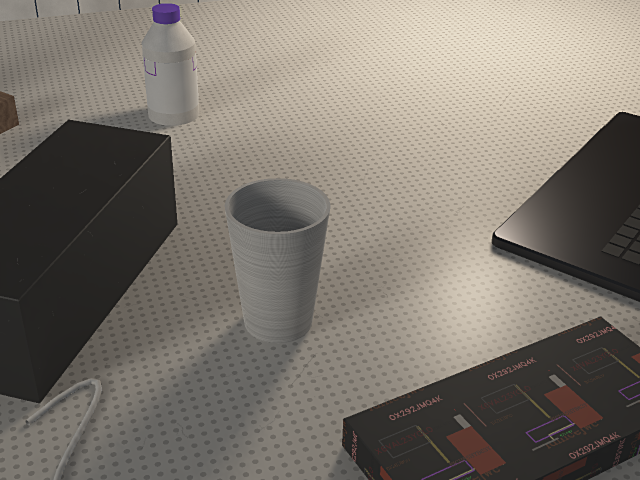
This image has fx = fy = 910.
### Does the cup at (277, 257) have a width larger than 3 cm?
yes

### Do you think the bottle at (170, 69) or the cup at (277, 257) is closer to the camera?
the cup

### how long the cup at (277, 257) in real life
(in centimeters)
13.1 cm

